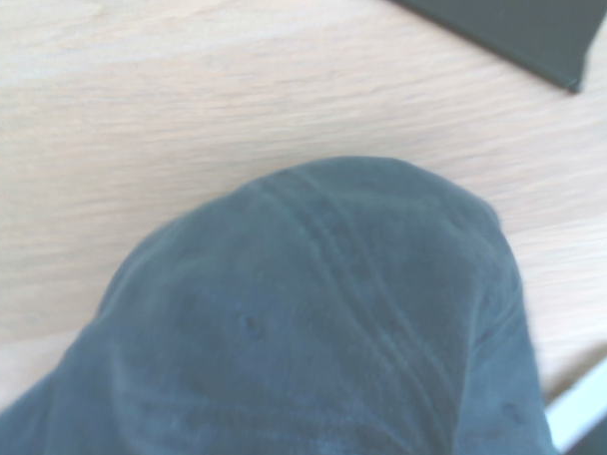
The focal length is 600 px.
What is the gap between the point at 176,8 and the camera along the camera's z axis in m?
0.267

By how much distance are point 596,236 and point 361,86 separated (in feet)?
0.397

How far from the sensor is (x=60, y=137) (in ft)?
0.869

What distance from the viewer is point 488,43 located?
26.2 cm

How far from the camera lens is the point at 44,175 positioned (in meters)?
0.264

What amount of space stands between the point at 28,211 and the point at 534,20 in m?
0.233

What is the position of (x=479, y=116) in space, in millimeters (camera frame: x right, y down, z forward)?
(77, -49, 266)

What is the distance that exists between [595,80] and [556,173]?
44 millimetres

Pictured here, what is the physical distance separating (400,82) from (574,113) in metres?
0.077

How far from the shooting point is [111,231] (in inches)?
10.37

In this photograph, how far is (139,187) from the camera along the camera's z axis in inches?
10.41

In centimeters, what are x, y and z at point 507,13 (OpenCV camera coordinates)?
(8.8, -9.3, 26.3)

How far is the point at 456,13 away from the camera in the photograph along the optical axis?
10.30 inches

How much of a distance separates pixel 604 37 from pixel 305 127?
136mm

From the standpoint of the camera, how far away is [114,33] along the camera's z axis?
26.7 centimetres

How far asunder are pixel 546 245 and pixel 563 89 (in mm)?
69

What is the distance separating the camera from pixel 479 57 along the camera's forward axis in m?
0.266

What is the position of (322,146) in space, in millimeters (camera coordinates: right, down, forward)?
(9, -36, 265)
